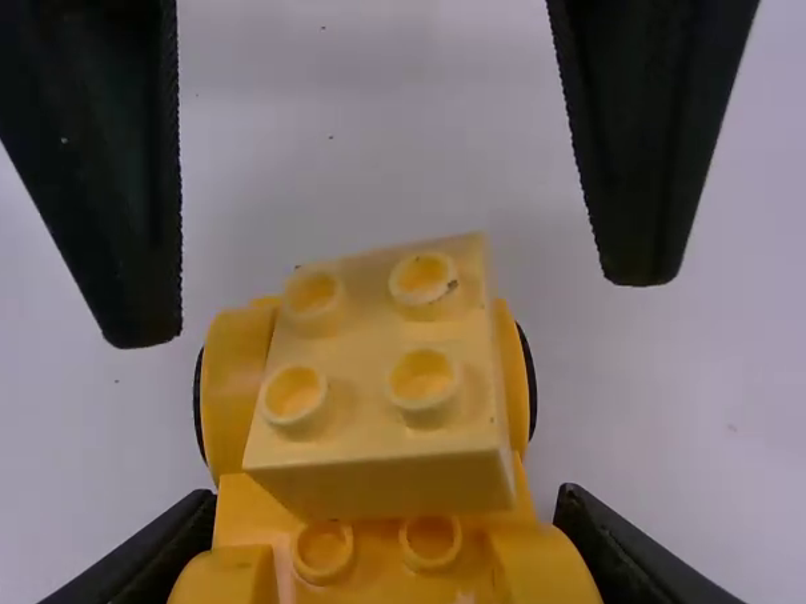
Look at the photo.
Quick one: lateral offset from the jaws to the black wheel seen at (x=530, y=387)? (Unit: millimetres)

27 millimetres to the right

Vertical offset of the black wheel seen at (x=530, y=387) w.r.t. gripper axis, end-effector frame. (Unit: millimetres)

20 millimetres up

How much does the wrist need to advance for the fingertips to be even with the black wheel seen at (x=530, y=387)? (Unit: millimetres)

13 millimetres

